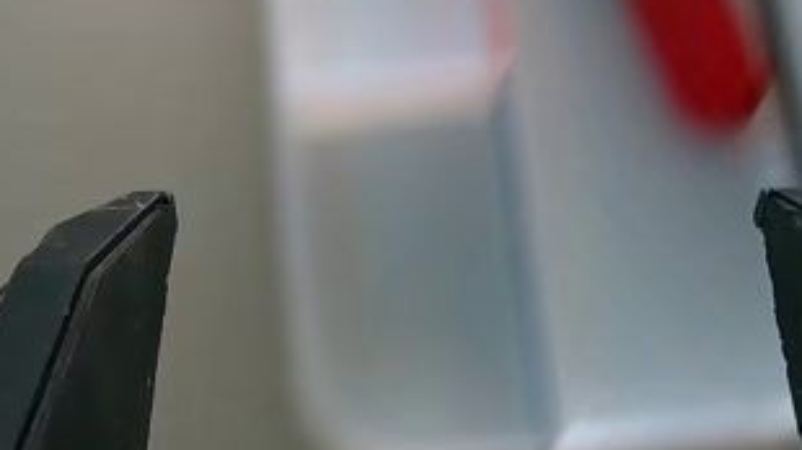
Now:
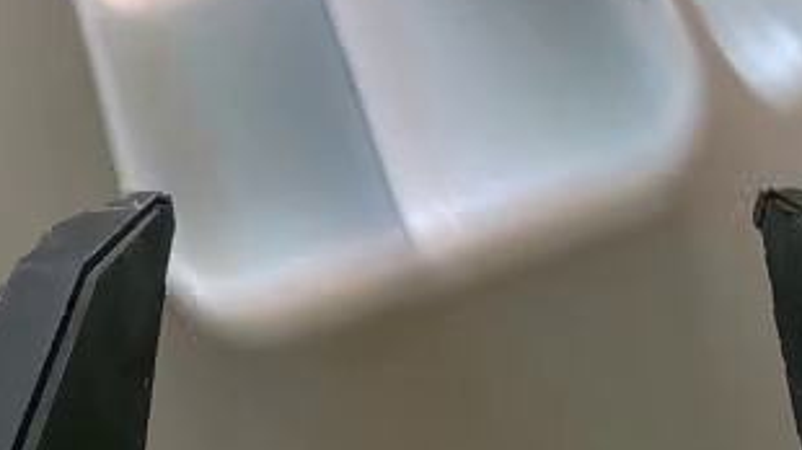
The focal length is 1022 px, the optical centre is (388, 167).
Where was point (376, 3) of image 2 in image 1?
[565, 204]
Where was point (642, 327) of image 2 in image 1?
out of view
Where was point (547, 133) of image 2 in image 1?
[702, 375]
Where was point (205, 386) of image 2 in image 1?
out of view
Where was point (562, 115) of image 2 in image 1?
[720, 361]
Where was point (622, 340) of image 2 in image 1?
out of view
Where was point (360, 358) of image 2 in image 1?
out of view
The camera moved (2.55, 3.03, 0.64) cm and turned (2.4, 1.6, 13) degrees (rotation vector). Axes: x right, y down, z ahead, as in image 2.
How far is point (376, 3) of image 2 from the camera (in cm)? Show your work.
Same point in image 1: (565, 204)
Lens distortion: small
Corrected for the turn = (565, 204) rotated by (-2.4, -1.6, -13) degrees = (545, 209)
Parallax in y = 209 - 3 = 206 px
Pixels from centre = 209 - 167 = 42 px
Depth = (focal length × move down - pixels from centre × move ahead) / parallax = (1022 × 3.03 - 42 × 0.64) / 206 = (3096.66 - 26.88) / 206 = 3069.78 / 206 = 14.9 cm
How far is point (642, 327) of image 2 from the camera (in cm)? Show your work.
Same point in image 1: out of view, so can't triangulate
Depth ≈ 13.9 cm
